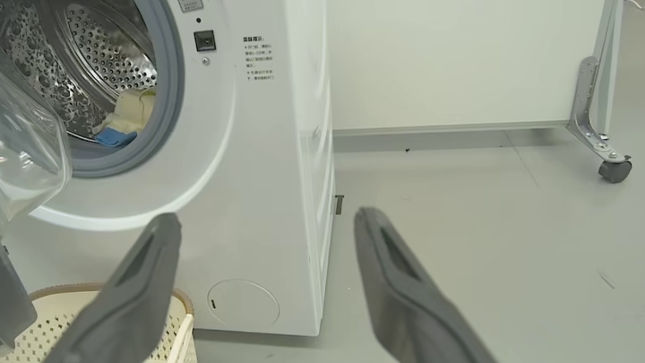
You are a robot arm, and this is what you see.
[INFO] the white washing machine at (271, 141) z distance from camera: 19.6 inches
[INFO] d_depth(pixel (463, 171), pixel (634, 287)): 14.1 inches
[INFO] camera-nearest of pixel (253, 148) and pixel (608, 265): pixel (253, 148)
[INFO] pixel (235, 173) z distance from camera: 20.7 inches
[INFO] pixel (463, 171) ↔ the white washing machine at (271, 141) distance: 29.6 inches
